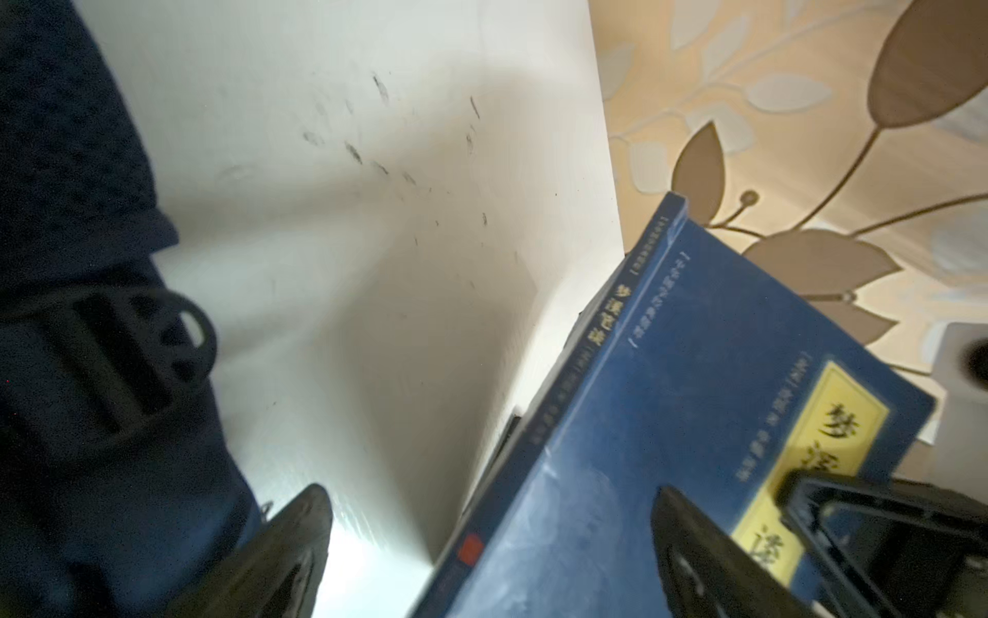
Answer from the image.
how much do we shift the wrist sideways to center the fingers on the yellow label at pixel (x=842, y=417)
Tell me briefly.
That's 151 mm to the right.

